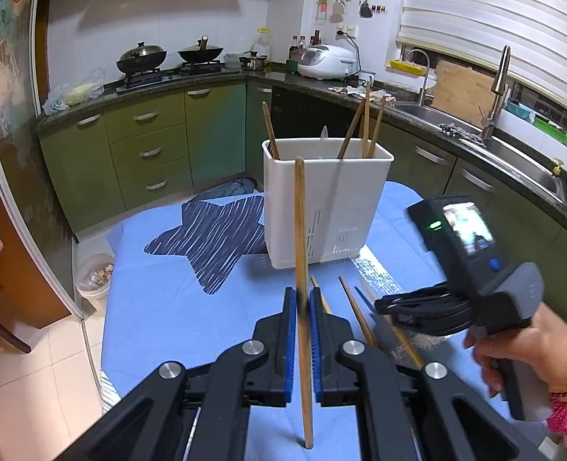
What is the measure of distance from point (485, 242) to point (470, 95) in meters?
1.23

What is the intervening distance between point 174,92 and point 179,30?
2.339ft

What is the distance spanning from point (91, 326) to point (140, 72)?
1.43m

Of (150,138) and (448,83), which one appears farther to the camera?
(150,138)

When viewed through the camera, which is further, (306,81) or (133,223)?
(306,81)

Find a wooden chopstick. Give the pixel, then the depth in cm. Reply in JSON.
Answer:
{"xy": [302, 276], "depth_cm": 13.3}

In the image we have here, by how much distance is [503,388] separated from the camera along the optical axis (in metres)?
0.13

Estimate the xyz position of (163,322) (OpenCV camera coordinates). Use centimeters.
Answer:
(-14.3, 10.7, 27.7)

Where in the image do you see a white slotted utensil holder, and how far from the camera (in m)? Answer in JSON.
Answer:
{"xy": [325, 203], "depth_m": 0.294}

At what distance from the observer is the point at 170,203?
5.398ft

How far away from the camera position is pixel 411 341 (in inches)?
10.55

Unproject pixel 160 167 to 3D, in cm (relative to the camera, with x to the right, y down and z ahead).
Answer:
(-74.7, -37.7, 145.2)

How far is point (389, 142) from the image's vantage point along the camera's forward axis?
862mm

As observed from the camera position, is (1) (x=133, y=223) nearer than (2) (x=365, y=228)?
No

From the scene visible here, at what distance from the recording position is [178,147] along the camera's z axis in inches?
57.24

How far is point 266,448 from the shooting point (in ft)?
0.59

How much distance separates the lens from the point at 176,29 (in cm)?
137.0

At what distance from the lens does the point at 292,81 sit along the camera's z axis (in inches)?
46.79

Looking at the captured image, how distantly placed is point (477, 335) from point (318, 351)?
0.14 metres
